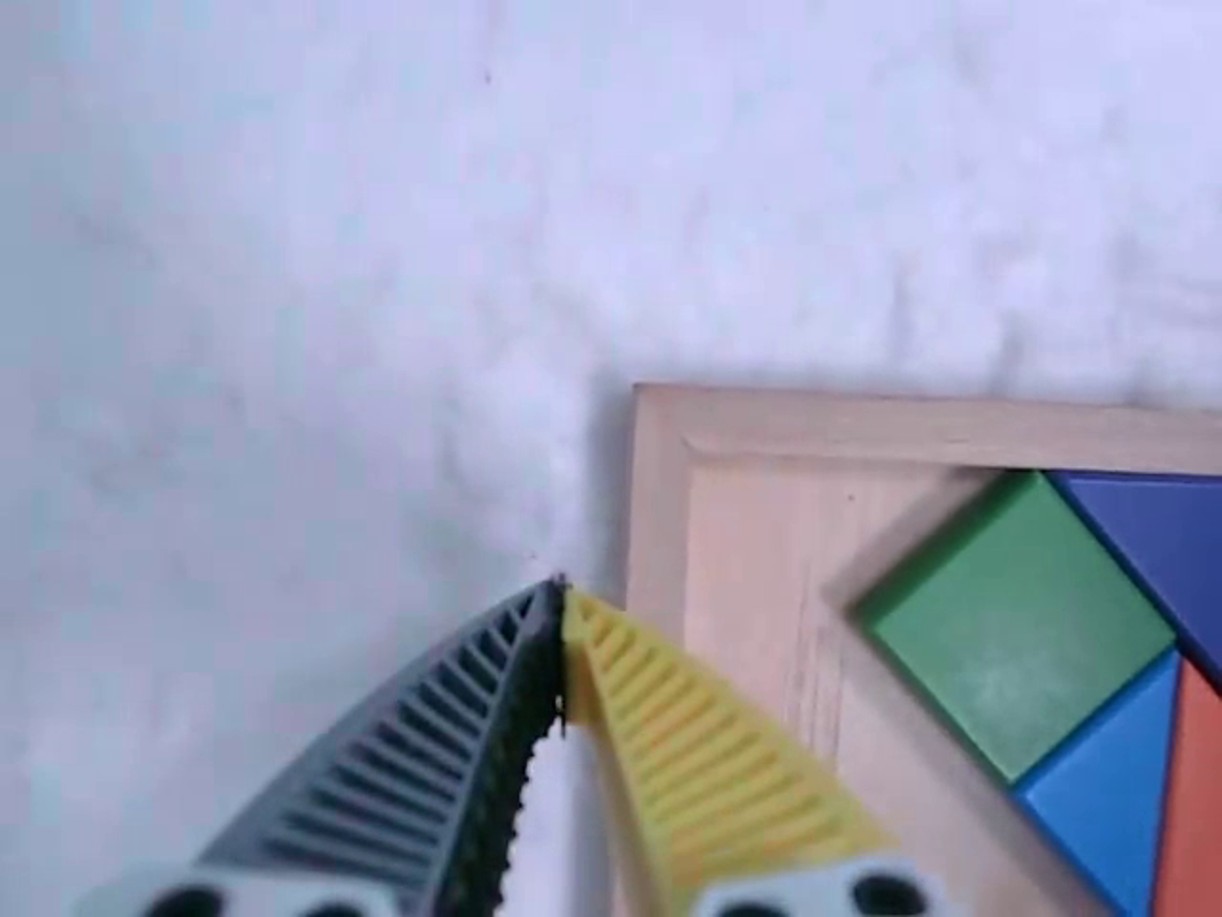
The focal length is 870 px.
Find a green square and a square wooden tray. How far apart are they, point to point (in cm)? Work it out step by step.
Green square: pixel (1001, 623), depth ≈ 11.9 cm
Square wooden tray: pixel (661, 497), depth ≈ 11.8 cm
Difference in the image plane ≈ 4.9 cm
Depth difference = 11.9 - 11.8 = 0.1 cm
Straight-line distance = √(difference in the image plane² + depth difference²) = √(4.9² + 0.1²) = 4.9 cm
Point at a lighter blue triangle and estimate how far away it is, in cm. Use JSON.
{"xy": [1108, 765], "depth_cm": 12.0}
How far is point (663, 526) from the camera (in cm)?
11.8
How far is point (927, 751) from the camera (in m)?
0.13
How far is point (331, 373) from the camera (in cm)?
12.1
